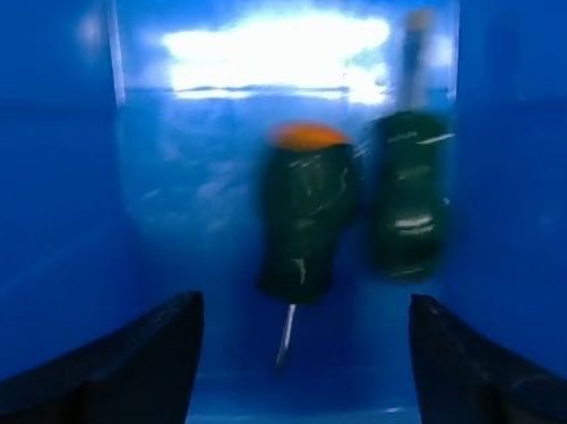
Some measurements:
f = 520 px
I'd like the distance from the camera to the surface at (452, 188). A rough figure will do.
199 millimeters
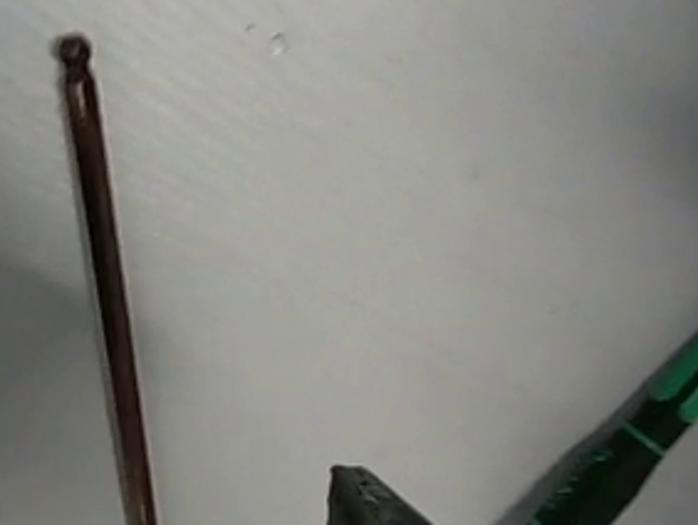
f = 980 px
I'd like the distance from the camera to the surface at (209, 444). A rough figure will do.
235 millimeters
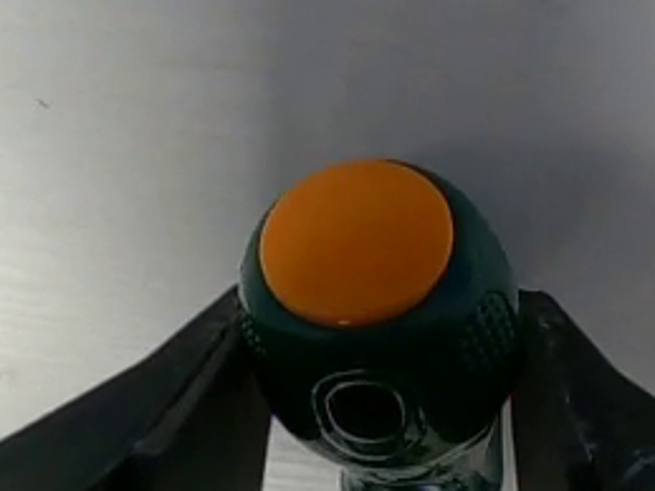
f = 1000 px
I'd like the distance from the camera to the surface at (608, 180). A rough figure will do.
137 millimeters
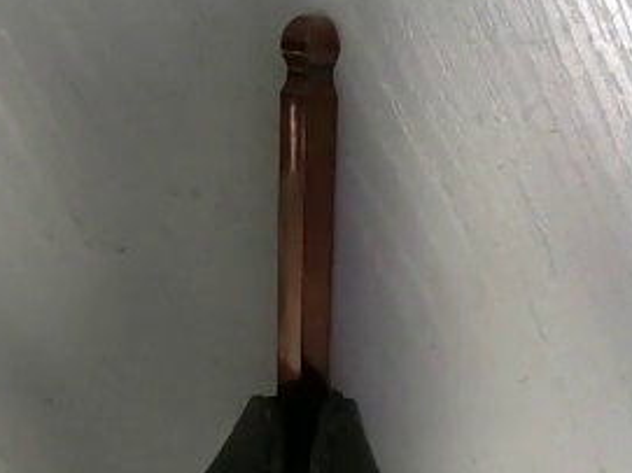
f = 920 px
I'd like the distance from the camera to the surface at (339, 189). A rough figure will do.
131 millimeters
